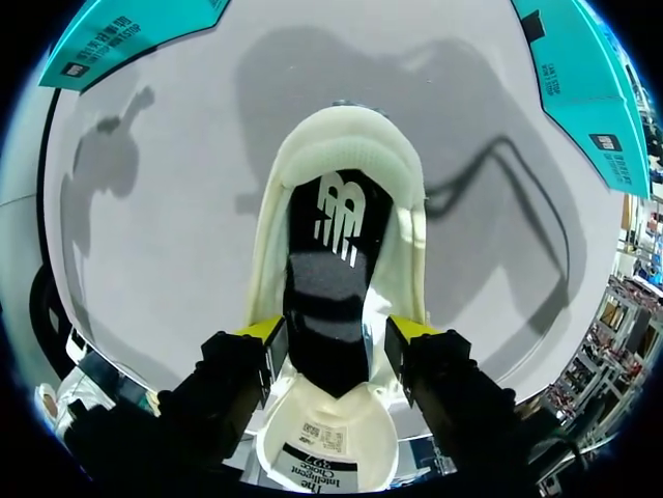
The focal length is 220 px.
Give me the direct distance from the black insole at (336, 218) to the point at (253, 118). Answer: 11.6 centimetres.
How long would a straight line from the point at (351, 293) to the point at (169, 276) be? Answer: 20.3 centimetres.
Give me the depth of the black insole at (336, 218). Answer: 12.9 centimetres.
